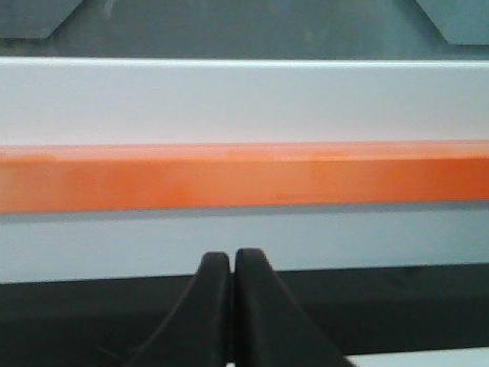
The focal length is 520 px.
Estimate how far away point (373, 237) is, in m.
0.255
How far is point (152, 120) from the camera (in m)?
0.230
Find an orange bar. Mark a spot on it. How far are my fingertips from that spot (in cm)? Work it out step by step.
Where the fingertips would meet: pixel (234, 284), depth ~ 12.0 cm
Orange bar: pixel (142, 177), depth ~ 21.4 cm
Forward = object depth - fingertip depth = 21.4 - 12.0 = 9.4 cm
Right of the fingertips ~ -3.8 cm
Down from the fingertips ~ -2.1 cm
Straight-line distance = sqrt(forward**2 + right**2 + down**2) = sqrt(9.4**2 + (-3.8)**2 + (-2.1)**2) = 10.4 cm
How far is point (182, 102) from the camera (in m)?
0.229
